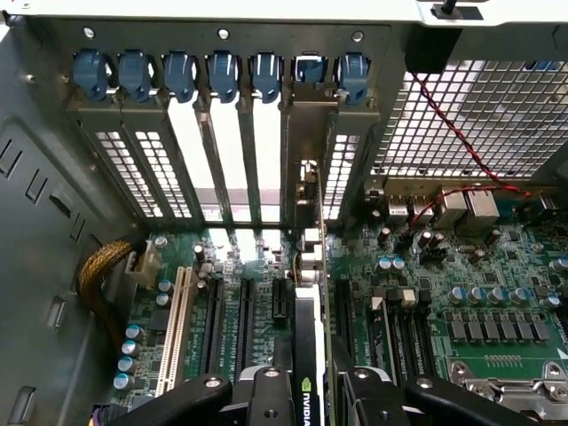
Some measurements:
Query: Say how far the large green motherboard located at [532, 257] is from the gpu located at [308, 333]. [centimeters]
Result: 20 cm
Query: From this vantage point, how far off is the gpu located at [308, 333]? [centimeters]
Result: 14 cm
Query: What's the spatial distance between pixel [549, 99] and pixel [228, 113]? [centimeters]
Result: 17 cm
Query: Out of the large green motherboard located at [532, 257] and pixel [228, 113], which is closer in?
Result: Pixel [228, 113]
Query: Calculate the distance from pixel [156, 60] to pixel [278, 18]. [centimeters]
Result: 6 cm
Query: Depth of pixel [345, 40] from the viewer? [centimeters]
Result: 15 cm
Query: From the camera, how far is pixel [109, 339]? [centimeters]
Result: 21 cm
